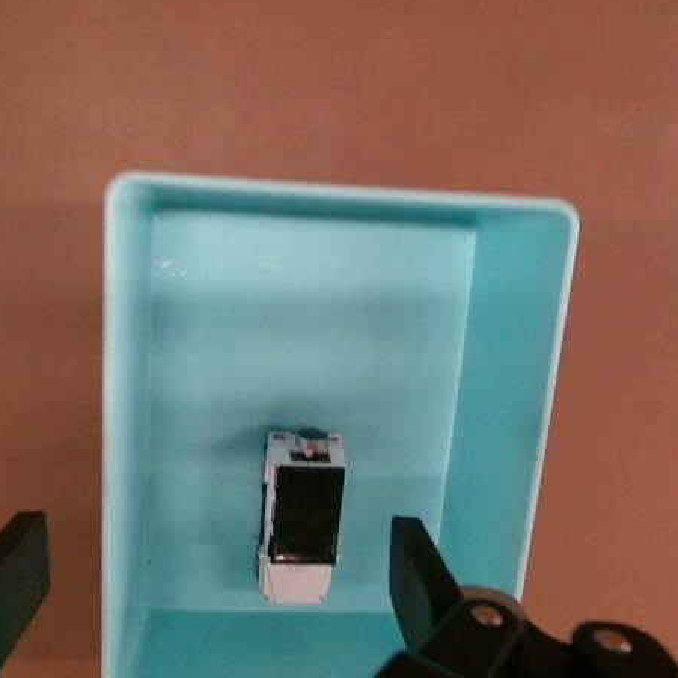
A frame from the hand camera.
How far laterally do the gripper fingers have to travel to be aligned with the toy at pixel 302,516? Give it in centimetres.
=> right by 3.8
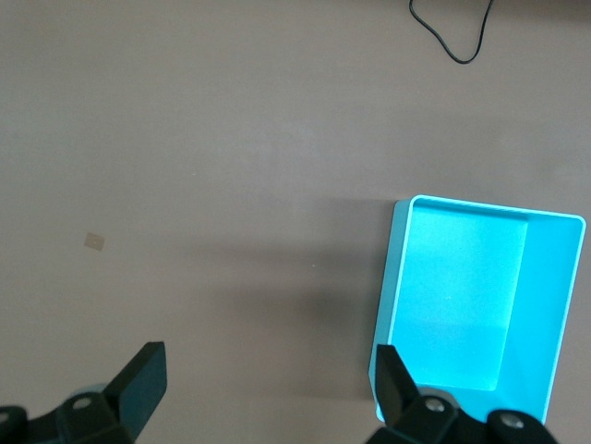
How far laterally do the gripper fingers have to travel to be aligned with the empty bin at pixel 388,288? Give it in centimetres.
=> right by 15.0
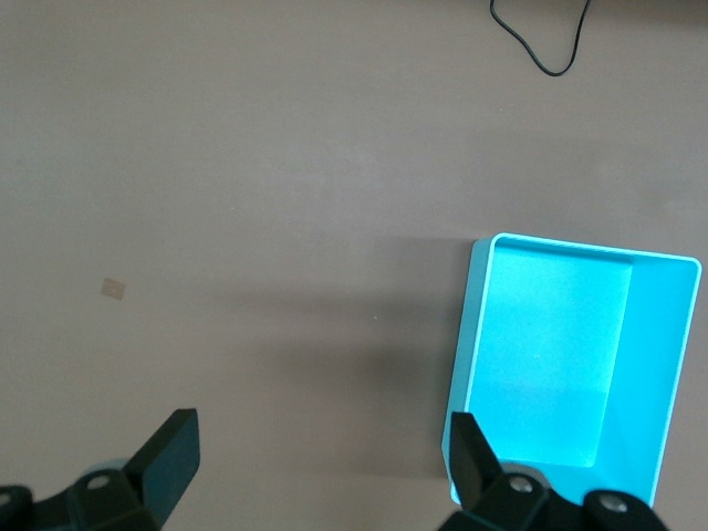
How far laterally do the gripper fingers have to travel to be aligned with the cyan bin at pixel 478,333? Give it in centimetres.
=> right by 15.1
